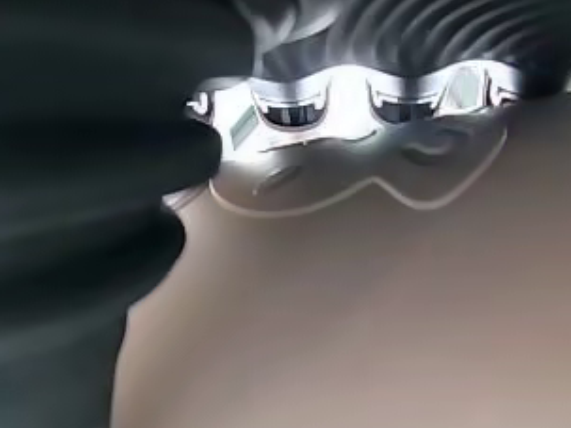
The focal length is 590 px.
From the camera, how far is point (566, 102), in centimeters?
9.8
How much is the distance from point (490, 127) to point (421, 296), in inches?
1.2
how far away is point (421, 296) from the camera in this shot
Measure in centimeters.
9.1
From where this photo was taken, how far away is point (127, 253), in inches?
2.5
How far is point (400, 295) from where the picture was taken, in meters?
0.092
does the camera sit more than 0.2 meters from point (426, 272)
No.
